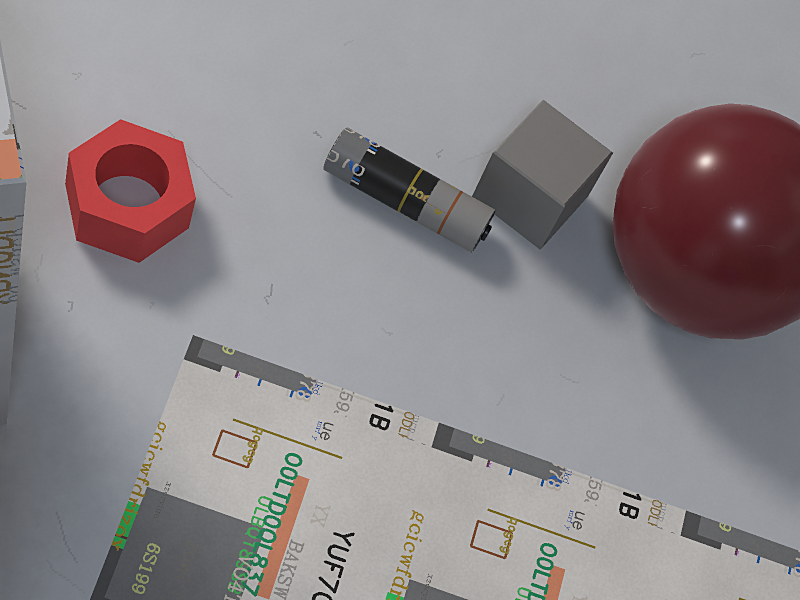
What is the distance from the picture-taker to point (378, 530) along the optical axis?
0.509 m

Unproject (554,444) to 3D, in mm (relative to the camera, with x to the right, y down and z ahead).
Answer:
(43, 40, 532)

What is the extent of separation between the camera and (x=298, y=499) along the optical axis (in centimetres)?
50.8

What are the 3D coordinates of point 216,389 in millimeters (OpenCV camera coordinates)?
(-50, 24, 518)

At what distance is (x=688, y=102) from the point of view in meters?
0.600

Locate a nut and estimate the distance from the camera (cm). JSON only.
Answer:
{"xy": [140, 162], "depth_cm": 53.7}

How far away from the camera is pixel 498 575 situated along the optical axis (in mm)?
510

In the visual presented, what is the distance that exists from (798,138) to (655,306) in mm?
61

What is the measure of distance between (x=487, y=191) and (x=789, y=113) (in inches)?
4.45

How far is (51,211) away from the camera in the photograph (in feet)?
1.749

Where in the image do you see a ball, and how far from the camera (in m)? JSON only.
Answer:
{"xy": [715, 222], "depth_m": 0.508}

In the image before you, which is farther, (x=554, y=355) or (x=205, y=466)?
(x=554, y=355)

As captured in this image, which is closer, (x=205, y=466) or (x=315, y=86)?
(x=205, y=466)

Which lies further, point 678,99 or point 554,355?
point 678,99

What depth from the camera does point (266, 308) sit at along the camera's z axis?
533 millimetres

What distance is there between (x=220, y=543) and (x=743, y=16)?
0.836 feet

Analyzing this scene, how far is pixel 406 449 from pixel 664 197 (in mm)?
98

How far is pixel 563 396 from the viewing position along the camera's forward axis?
21.27 inches

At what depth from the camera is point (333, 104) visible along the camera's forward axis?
1.871 feet
